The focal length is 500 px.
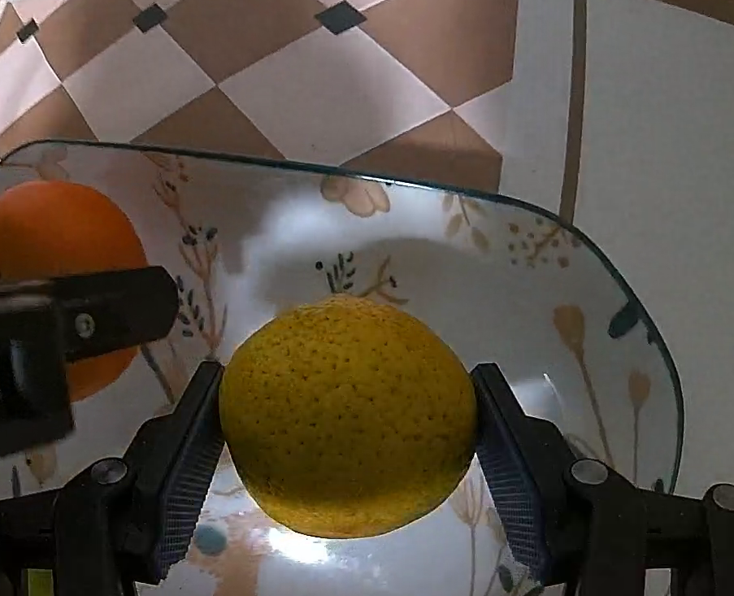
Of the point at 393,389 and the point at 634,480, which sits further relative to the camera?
the point at 634,480

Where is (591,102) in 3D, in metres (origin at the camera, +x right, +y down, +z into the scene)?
(0.072, -0.061, 0.140)

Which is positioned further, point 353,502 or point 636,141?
point 636,141

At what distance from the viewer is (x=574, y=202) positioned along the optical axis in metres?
0.14

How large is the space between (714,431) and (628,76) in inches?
4.75

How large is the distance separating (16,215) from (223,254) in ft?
0.21

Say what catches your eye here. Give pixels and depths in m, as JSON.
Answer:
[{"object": "yellow citrus fruit", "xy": [347, 416], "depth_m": 0.090}]

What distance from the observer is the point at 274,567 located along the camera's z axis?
0.15 metres

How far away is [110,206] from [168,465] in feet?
0.26

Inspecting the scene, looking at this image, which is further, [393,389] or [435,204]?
[435,204]

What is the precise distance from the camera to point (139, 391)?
0.16 metres

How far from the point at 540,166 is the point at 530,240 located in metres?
0.04

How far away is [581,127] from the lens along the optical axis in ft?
0.46

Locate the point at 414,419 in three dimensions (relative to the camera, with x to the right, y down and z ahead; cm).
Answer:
(0.9, 2.3, 9.2)

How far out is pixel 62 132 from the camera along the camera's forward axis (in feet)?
0.57

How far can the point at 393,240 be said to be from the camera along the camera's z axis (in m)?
0.13

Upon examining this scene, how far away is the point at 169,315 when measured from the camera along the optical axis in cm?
12.2

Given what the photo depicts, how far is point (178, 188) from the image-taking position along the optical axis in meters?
0.14
